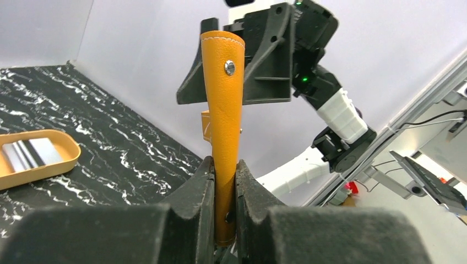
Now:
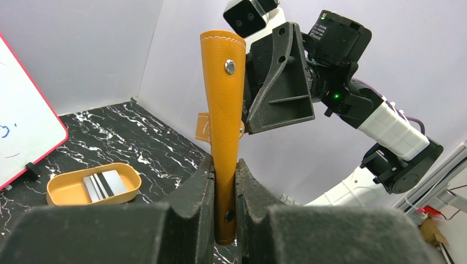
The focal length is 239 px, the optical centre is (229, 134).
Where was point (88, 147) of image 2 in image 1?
[9, 111]
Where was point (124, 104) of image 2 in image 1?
[58, 67]
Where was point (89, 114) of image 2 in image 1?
[10, 73]
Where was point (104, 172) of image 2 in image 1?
[33, 140]
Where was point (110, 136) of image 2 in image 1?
[40, 100]
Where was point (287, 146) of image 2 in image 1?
hidden
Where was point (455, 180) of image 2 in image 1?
[378, 157]
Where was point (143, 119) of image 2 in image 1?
[82, 85]
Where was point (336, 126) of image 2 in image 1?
[286, 106]
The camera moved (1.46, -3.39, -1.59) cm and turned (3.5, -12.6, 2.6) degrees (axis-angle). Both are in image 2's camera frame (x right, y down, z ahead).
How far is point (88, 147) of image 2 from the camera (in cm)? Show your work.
Same point in image 1: (9, 111)
Lens distortion: small
With the camera's turn undone = (9, 111) rotated by (-3.5, 12.6, -2.6) degrees = (91, 135)
Shift in y = 135 - 147 = -12 px
Pixels from centre = 135 - 134 = 1 px
Depth = (focal length · move down - pixels from centre · move ahead) / shift = (239 · (-3.39) - 1 · (-1.59)) / (-12) = (-810.21 - (-1.59)) / (-12) = -808.62 / (-12) = 67.4 cm
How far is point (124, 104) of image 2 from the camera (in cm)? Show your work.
Same point in image 1: (58, 67)
Lens distortion: small
With the camera's turn undone = (58, 67) rotated by (-3.5, 12.6, -2.6) degrees = (127, 95)
Shift in y = 95 - 104 = -9 px, too small to triangulate
Depth by eye ≈ 93.7 cm
